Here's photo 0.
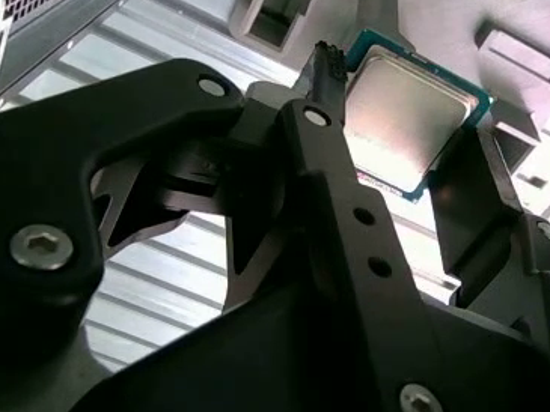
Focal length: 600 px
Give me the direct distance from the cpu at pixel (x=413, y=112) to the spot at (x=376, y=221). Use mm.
That's roughly 68mm.

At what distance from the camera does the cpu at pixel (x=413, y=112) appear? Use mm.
Roughly 150mm from the viewpoint.

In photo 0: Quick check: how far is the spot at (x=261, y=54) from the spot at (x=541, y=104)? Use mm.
Just about 191mm.

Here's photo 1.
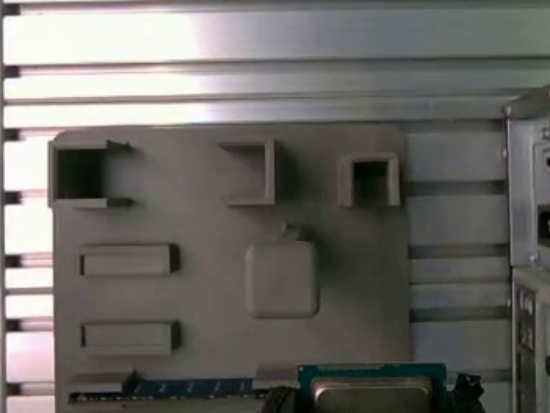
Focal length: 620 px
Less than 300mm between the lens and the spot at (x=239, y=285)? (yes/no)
No.

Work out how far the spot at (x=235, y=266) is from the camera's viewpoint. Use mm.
About 391mm from the camera.

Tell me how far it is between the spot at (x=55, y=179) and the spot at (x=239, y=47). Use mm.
Best guess: 136mm.

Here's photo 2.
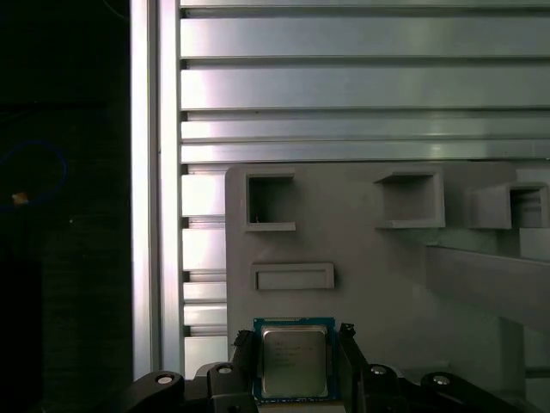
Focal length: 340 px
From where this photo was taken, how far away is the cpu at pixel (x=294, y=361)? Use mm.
I'd say 160mm.

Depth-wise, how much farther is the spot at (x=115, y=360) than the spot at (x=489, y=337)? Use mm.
Roughly 835mm.

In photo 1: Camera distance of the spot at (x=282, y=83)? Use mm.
Roughly 393mm from the viewpoint.

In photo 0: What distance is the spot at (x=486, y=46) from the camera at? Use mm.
Around 346mm.

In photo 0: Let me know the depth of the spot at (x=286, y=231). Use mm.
It's roughly 99mm from the lens.

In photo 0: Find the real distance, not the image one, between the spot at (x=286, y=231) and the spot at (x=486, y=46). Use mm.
Around 295mm, point to point.

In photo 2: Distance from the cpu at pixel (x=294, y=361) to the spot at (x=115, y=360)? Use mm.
Somewhere around 1135mm.

